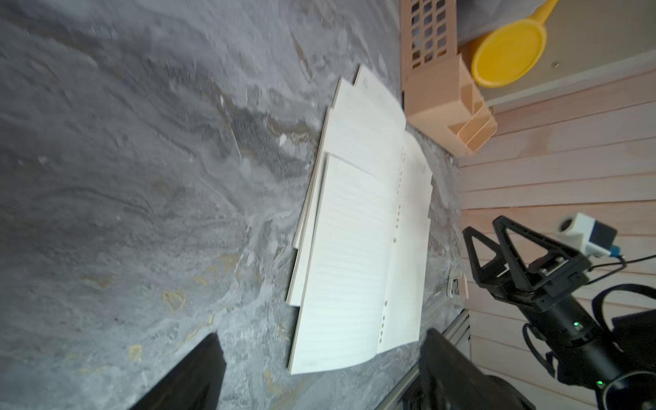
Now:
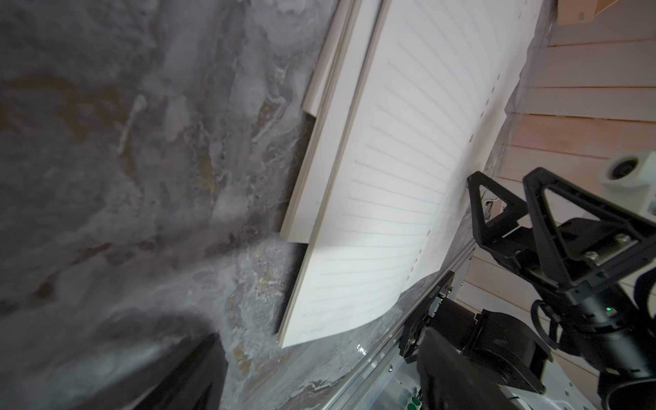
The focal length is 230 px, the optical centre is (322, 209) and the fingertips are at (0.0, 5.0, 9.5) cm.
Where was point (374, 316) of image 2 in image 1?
[358, 361]
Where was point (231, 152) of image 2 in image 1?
[266, 267]
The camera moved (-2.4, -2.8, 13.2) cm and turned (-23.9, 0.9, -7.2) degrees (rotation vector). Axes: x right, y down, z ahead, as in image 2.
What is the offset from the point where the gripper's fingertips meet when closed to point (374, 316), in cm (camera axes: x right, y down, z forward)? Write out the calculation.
Same point in image 1: (358, 361)
Lens distortion: small, but non-square pixels can throw off triangulation
Depth ≈ 19.9 cm
Right of the camera ≈ 4.6 cm
Down from the camera ≈ 8.7 cm
Offset = (right, down, depth) - fingertips = (4.6, 8.7, 19.9) - (0.0, 5.0, 9.5) = (4.6, 3.7, 10.4) cm
Would closing now pinch that exact spot? no
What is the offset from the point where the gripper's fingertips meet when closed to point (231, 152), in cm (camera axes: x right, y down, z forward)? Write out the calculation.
Same point in image 1: (266, 267)
Lens distortion: small
With the camera's turn undone = (266, 267) rotated by (23.9, -0.9, 7.2) degrees = (262, 162)
Shift in x = 262 - 231 = 31 px
Pixels from centre = 262 - 322 = -60 px
Depth = (focal length · move right - pixels from centre · move ahead) / shift = (230 · (-2.4) - (-60) · 13.2) / 31 = (-552 - (-792)) / 31 = 240 / 31 = 7.7 cm
Right of the camera = (x - centre x) · depth / focal length = (231 - 322) · 7.7 / 230 = -3.0 cm
Down from the camera = (y - centre y) · depth / focal length = (152 - 209) · 7.7 / 230 = -1.9 cm
Offset = (right, down, depth) - fingertips = (-3.0, -1.9, 7.7) - (0.0, 5.0, 9.5) = (-3.0, -6.9, -1.8) cm
Would closing now pinch that exact spot? no
